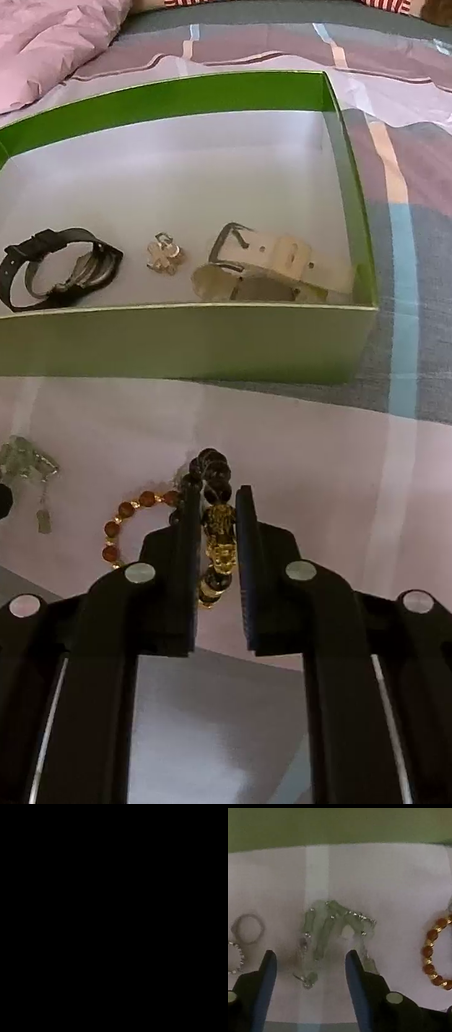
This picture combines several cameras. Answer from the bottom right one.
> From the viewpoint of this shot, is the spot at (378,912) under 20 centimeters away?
yes
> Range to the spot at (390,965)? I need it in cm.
14.5 centimeters
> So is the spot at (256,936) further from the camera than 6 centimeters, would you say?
yes
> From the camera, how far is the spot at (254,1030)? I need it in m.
0.067 meters
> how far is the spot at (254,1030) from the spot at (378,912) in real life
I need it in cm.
10.6 centimeters
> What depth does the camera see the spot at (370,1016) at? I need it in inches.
3.0 inches
